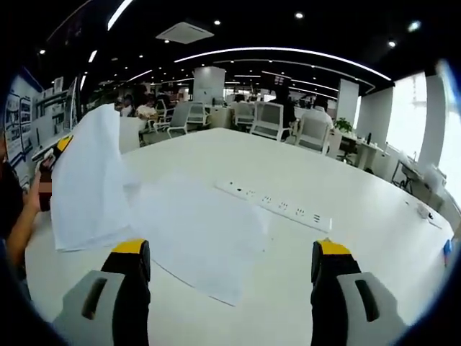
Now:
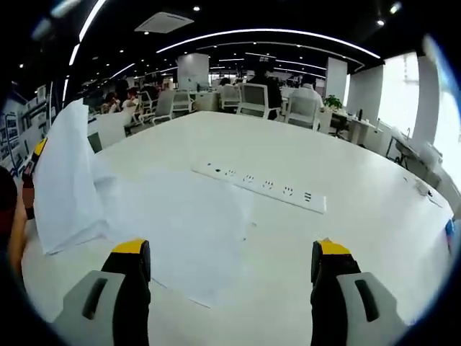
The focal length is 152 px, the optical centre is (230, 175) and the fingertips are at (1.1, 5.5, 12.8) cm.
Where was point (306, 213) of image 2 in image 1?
[314, 232]
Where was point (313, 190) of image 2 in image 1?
[322, 213]
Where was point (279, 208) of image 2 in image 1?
[291, 227]
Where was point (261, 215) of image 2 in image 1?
[277, 232]
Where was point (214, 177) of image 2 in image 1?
[234, 195]
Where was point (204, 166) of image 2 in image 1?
[226, 184]
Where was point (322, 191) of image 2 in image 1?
[329, 213]
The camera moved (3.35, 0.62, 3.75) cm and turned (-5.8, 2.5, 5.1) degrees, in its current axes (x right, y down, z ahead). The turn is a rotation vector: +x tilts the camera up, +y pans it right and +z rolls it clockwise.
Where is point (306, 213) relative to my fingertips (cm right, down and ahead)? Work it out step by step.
Match in image 1: (314, 232)
Lens distortion: too large to triangulate
Estimated depth ≈ 23.4 cm
Right of the camera ≈ 13.1 cm
Down from the camera ≈ 6.7 cm
From the fingertips = (right, down, depth) - fingertips = (13.1, 6.7, 23.4) - (1.1, 5.5, 12.8) = (12.0, 1.2, 10.6) cm
Would closing now pinch that exact spot? no
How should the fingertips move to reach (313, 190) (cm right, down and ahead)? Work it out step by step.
Match in image 1: (322, 213)
Lens distortion: too large to triangulate
Estimated depth ≈ 28.6 cm
Right of the camera ≈ 17.5 cm
Down from the camera ≈ 3.3 cm
From the fingertips = (right, down, depth) - fingertips = (17.5, 3.3, 28.6) - (1.1, 5.5, 12.8) = (16.4, -2.2, 15.8) cm
Would closing now pinch that exact spot? no
